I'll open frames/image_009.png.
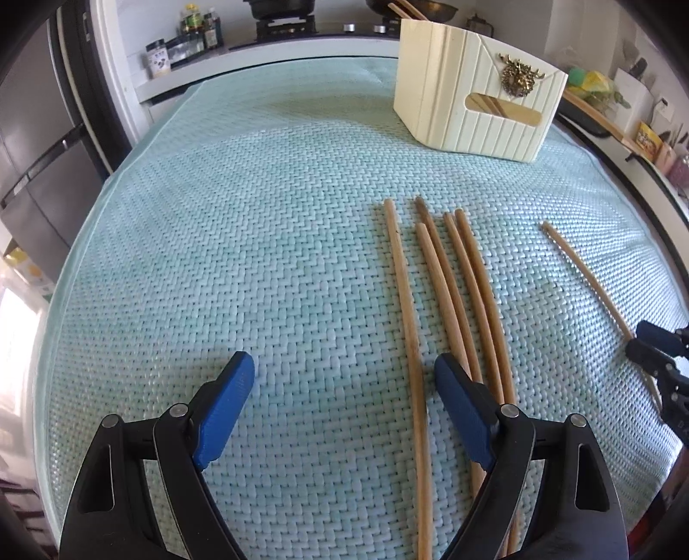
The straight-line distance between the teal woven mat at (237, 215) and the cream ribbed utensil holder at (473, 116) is 22 cm.
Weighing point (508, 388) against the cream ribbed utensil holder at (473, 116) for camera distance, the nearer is point (508, 388).
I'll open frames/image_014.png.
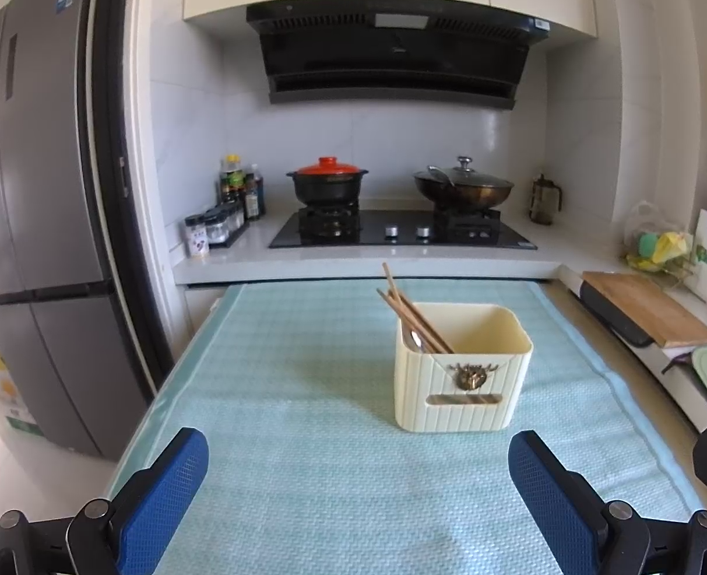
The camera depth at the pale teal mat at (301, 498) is 34 cm.
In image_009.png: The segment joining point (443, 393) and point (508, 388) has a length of 4 cm.
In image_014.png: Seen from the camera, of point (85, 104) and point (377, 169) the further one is point (377, 169).
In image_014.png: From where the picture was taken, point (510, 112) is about 120 cm away.
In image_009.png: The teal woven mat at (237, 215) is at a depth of 17 cm.
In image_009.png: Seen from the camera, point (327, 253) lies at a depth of 15 cm.
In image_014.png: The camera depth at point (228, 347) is 62 cm.
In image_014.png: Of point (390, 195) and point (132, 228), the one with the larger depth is point (390, 195).
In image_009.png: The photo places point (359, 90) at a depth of 31 cm.
